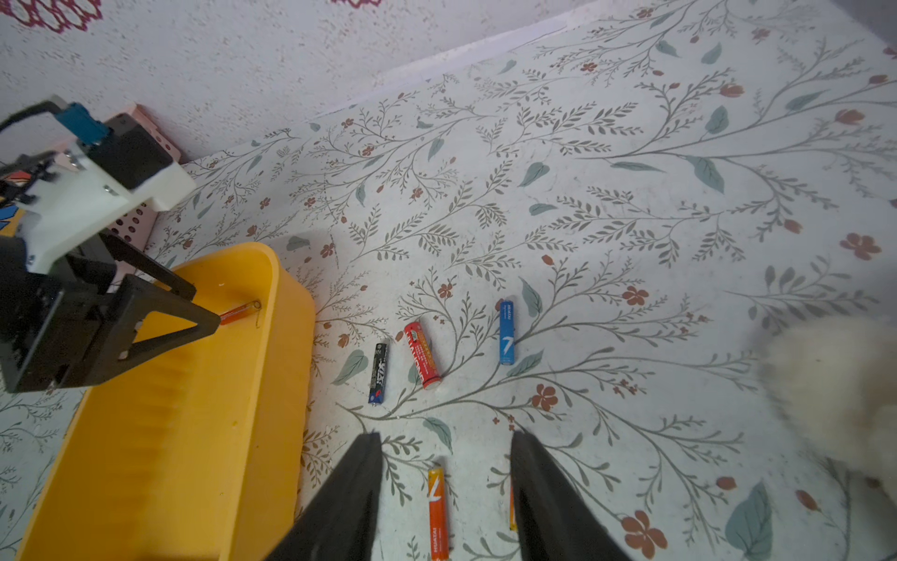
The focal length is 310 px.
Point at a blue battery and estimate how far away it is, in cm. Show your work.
Position in the image: (506, 312)
Edge pixels: (507, 300), (507, 364)
Apparent size = 364 − 300 = 64 px
Real size ≈ 4.3 cm
Depth = focal length × real size ÷ apparent size = 310 × 4.3 ÷ 64 = 20.8 cm
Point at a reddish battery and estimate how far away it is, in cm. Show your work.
Position in the image: (418, 345)
Edge pixels: (411, 323), (433, 385)
Apparent size = √((433 − 411)² + (385 − 323)²) = 66 px
Real size ≈ 4.6 cm
Depth = focal length × real size ÷ apparent size = 310 × 4.6 ÷ 66 = 21.6 cm
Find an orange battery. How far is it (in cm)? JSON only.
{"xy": [437, 476], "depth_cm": 19.6}
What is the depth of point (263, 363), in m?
0.203
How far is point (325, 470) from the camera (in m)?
0.226
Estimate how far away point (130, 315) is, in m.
0.196
